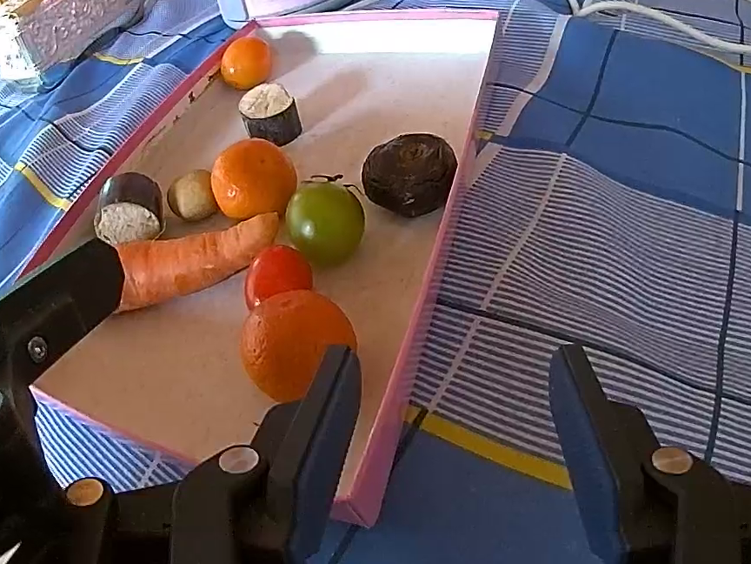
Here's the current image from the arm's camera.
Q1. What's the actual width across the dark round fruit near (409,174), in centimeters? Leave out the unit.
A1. 4.0

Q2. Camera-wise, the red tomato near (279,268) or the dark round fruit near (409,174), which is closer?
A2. red tomato

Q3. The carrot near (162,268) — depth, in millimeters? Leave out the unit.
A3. 198

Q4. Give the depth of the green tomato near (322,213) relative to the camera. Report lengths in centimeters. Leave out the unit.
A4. 20.6

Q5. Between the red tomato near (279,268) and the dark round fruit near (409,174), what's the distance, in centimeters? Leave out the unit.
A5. 6.9

